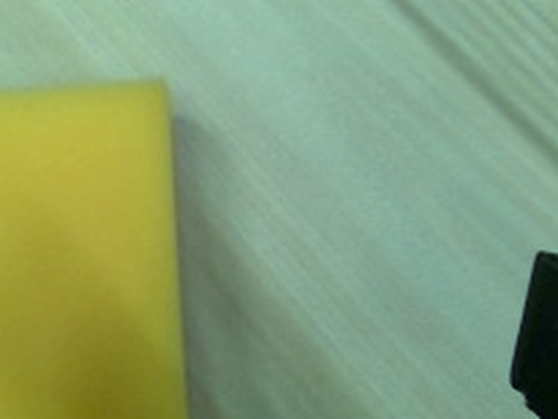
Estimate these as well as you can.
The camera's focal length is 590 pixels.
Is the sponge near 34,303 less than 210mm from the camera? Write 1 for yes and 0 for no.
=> 1
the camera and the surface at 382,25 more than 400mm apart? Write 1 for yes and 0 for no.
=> 0
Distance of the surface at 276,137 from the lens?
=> 164mm
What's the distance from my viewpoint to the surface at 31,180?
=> 123mm
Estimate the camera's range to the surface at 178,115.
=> 161mm
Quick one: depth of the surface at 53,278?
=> 120mm
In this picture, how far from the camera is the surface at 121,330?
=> 120mm
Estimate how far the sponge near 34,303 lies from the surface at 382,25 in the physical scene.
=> 120mm
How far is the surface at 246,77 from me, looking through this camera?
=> 166mm
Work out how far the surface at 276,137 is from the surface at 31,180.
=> 68mm
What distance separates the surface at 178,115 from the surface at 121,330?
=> 66mm
